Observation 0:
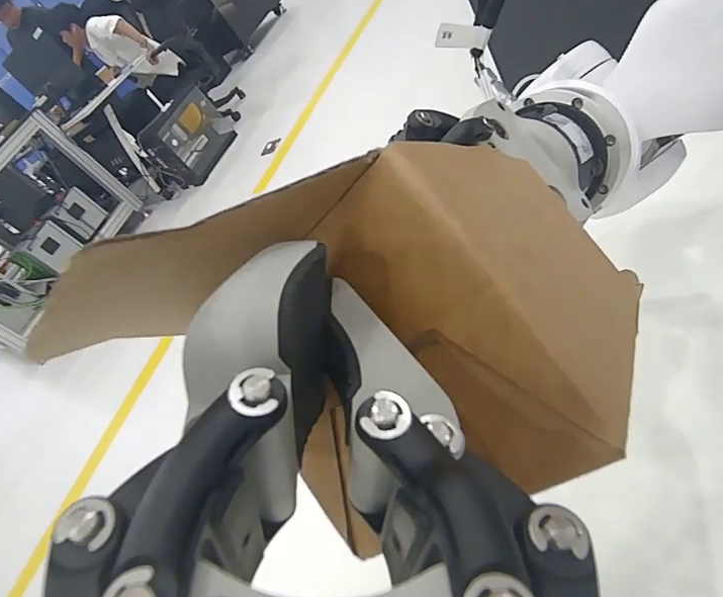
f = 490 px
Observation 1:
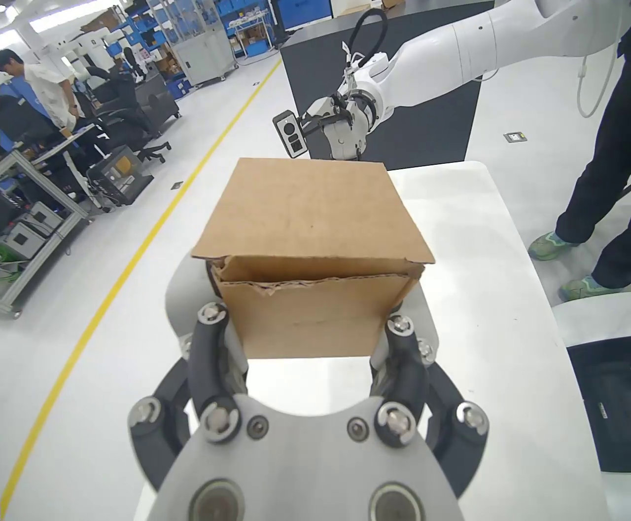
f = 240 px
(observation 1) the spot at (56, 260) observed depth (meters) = 2.16
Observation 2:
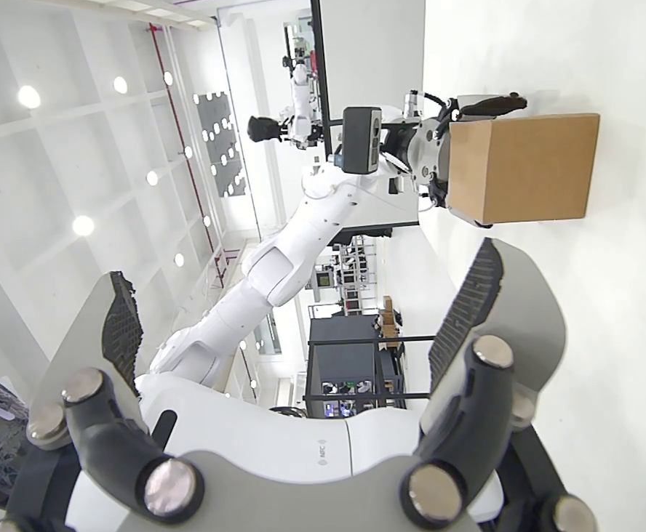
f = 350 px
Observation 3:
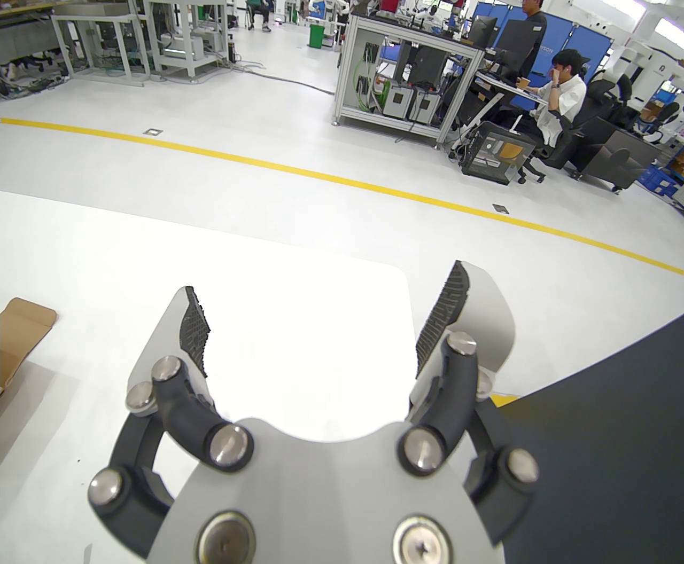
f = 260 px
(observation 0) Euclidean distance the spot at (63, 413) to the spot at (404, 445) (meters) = 2.60
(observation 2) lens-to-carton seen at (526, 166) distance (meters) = 0.27
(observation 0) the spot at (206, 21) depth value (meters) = 3.79
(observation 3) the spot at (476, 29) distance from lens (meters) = 2.25
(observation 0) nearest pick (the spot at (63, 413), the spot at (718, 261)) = spot at (718, 261)
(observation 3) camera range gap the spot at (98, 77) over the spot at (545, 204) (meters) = 0.43
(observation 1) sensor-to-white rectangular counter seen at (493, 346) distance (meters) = 0.32
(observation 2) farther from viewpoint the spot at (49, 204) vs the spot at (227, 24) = spot at (227, 24)
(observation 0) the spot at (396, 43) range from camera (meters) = 2.63
